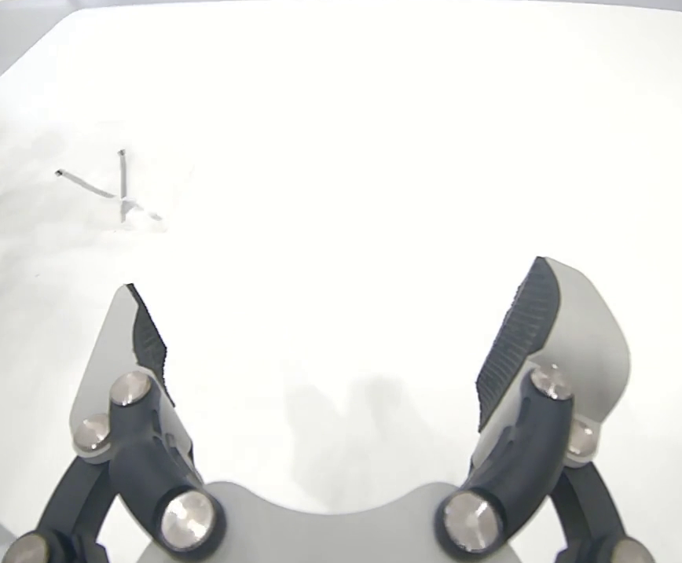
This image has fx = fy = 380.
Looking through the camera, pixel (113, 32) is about 46.1 centimeters away.
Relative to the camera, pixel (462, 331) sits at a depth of 24.2 centimeters.
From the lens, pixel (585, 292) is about 8.4 centimeters away.
